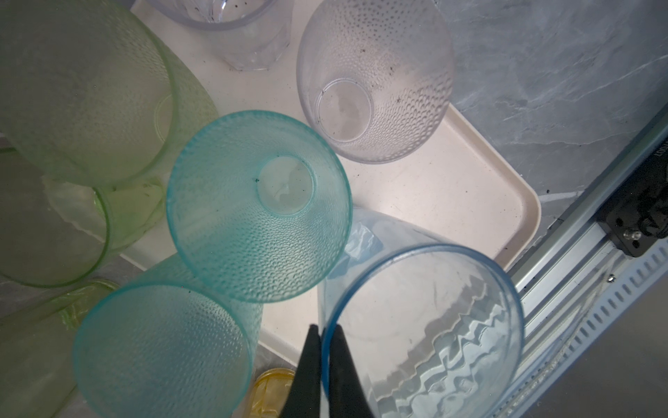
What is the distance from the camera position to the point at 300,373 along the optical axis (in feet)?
0.226

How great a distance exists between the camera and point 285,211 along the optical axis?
0.217 m

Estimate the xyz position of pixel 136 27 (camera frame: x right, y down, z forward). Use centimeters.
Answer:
(-8.0, -7.0, 9.9)

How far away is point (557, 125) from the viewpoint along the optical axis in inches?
9.04

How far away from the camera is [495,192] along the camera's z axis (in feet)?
0.762

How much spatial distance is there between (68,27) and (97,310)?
4.45 inches

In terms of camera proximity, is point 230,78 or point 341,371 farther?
point 230,78

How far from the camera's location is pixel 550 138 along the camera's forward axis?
0.231 metres

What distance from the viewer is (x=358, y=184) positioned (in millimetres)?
220

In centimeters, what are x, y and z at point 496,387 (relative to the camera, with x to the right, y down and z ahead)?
(7.3, 7.3, 10.0)

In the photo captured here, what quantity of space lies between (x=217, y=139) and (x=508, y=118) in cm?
25.9

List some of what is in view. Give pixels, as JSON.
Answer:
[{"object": "blue glass", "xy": [423, 326]}]

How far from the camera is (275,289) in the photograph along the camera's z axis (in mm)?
109

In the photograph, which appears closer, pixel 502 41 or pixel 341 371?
pixel 341 371

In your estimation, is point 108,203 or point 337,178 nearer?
point 337,178

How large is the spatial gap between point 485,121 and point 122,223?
0.299m

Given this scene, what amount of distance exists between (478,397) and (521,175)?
21.5cm

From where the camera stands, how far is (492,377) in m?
0.102
